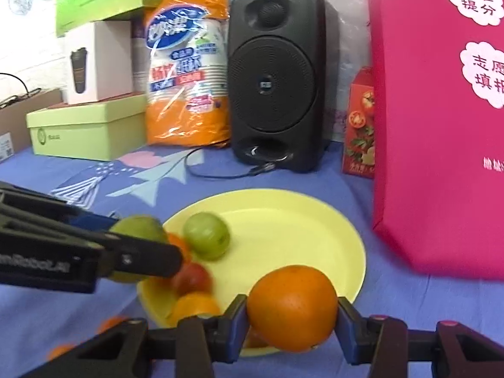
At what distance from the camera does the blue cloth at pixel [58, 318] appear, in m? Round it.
0.21 m
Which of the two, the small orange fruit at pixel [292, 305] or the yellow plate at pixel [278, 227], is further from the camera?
The yellow plate
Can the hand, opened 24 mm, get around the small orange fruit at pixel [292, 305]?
No
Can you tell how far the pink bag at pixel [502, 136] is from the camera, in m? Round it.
0.23 m
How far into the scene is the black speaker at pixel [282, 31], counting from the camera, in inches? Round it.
12 in
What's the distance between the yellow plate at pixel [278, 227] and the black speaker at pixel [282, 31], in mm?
223 mm
